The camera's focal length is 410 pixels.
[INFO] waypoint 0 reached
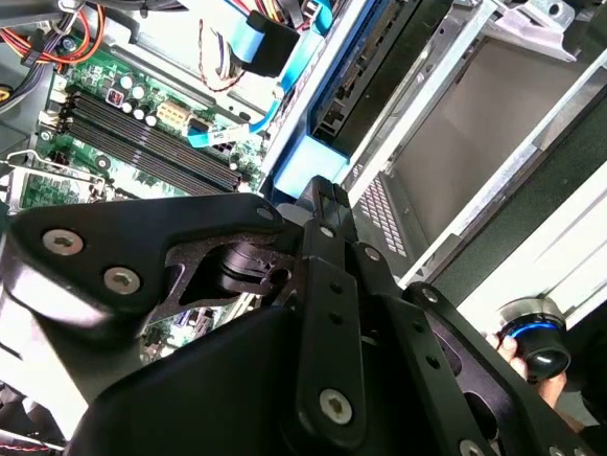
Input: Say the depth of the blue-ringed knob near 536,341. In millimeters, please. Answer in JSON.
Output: {"result_mm": 381}
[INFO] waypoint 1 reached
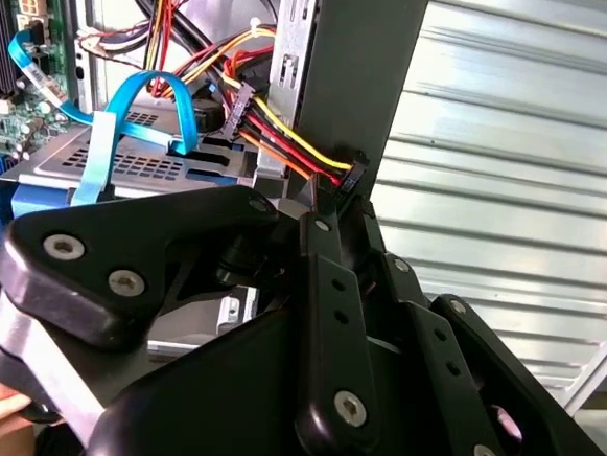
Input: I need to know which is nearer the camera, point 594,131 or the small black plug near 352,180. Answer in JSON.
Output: {"result": "small black plug near 352,180"}
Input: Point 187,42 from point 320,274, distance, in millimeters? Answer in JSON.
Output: {"result_mm": 203}
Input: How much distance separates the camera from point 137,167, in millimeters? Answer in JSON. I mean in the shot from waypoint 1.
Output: {"result_mm": 221}
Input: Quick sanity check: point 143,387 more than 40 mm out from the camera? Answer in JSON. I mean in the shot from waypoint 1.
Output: {"result": true}
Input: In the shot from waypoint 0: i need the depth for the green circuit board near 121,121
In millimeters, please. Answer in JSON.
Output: {"result_mm": 297}
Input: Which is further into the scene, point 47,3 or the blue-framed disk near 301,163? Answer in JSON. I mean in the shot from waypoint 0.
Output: {"result": "point 47,3"}
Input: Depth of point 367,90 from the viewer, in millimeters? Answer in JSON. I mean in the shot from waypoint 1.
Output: {"result_mm": 154}
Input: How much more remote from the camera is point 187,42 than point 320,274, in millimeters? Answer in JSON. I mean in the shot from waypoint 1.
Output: {"result_mm": 148}
